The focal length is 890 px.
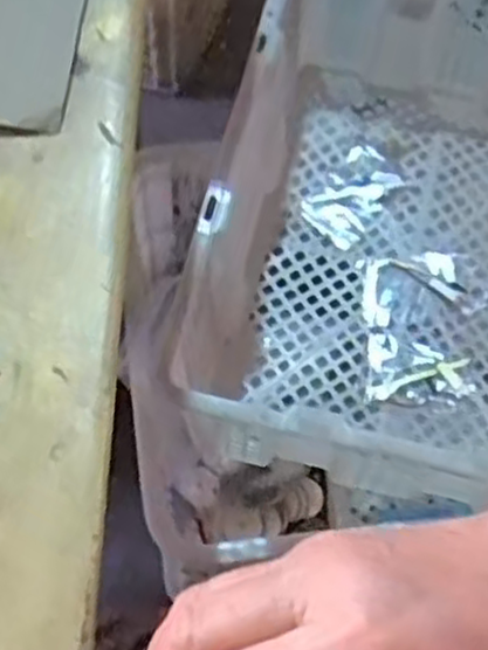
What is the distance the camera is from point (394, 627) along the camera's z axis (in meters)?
0.225

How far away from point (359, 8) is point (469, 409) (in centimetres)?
46.3

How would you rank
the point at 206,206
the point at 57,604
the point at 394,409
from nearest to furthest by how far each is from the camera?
the point at 57,604 → the point at 206,206 → the point at 394,409

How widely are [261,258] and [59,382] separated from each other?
0.546 meters

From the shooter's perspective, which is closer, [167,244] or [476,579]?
[476,579]

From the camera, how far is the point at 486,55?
38.54 inches

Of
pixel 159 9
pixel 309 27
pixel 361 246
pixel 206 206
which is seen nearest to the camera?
pixel 206 206

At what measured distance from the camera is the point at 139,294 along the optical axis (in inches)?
40.58

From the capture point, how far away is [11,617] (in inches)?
11.70

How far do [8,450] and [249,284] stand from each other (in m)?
0.542

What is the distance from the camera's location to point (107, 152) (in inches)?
15.15

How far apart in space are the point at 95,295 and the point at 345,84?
2.403 feet

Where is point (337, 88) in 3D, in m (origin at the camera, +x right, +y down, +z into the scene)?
(0.104, -0.262, 1.010)

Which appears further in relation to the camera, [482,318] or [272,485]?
[272,485]

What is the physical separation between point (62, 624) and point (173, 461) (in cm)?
63.0

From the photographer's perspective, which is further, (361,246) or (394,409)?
(361,246)

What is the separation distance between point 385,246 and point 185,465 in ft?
0.995

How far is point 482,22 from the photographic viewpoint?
948mm

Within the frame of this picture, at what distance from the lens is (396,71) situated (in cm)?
103.1

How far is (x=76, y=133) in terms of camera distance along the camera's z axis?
388 mm

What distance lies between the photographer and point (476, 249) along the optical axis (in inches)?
35.58

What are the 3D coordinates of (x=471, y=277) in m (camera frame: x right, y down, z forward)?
(0.222, -0.046, 0.881)

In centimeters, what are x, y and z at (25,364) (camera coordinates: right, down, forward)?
(-8.4, 1.5, 33.9)
